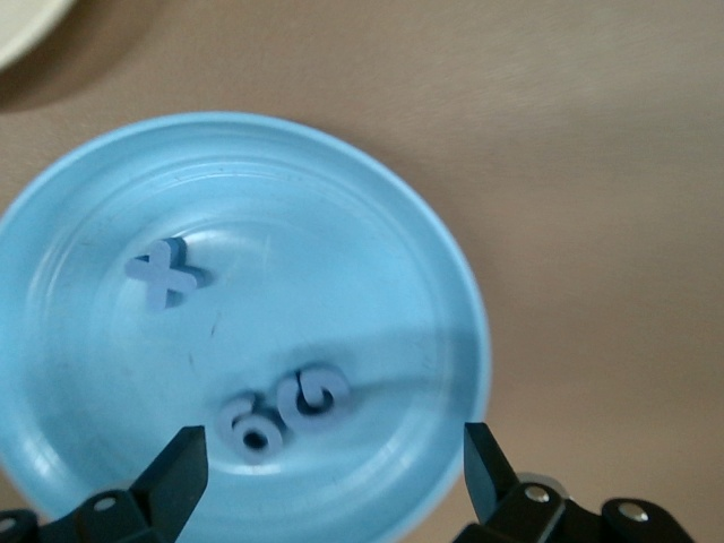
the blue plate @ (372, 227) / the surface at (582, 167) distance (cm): 9.2
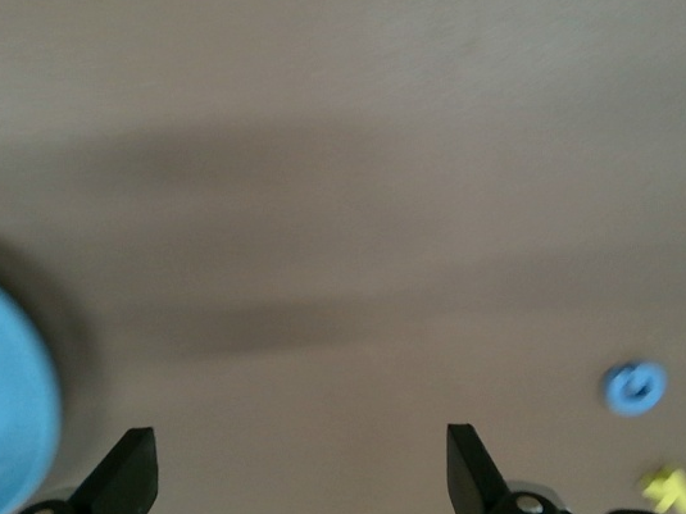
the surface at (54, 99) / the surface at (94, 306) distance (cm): 11.3
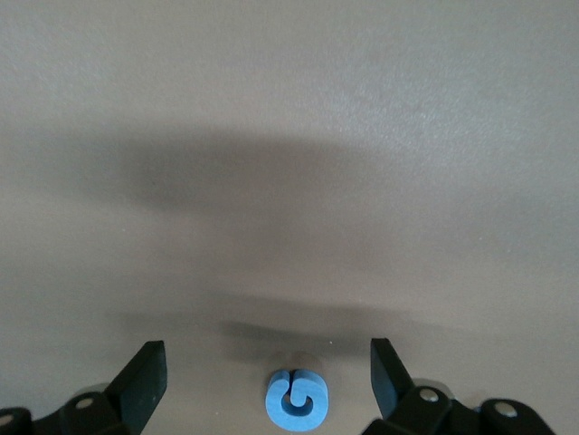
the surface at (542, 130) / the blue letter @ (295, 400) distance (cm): 16.4
